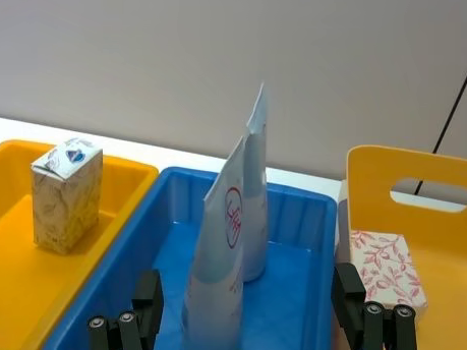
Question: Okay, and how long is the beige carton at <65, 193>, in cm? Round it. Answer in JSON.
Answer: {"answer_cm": 11}

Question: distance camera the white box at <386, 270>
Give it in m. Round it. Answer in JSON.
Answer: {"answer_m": 0.38}

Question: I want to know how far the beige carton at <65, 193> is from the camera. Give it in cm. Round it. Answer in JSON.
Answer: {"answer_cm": 34}

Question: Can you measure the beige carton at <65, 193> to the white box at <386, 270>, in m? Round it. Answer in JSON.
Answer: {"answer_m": 0.30}

